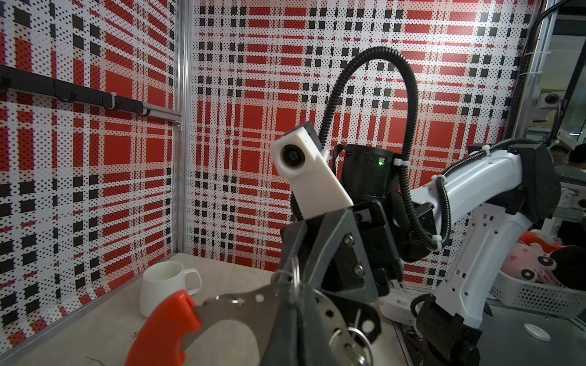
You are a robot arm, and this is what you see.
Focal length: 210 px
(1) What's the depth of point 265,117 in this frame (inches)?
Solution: The camera is 27.1 in from point 265,117.
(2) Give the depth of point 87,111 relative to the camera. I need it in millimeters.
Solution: Close to 456 mm.
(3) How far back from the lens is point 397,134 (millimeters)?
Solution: It's roughly 636 mm from the lens.
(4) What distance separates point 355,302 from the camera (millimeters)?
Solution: 137 mm or so.
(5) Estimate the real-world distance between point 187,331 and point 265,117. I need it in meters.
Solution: Straight line: 0.650 m.
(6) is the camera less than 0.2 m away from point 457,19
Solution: no
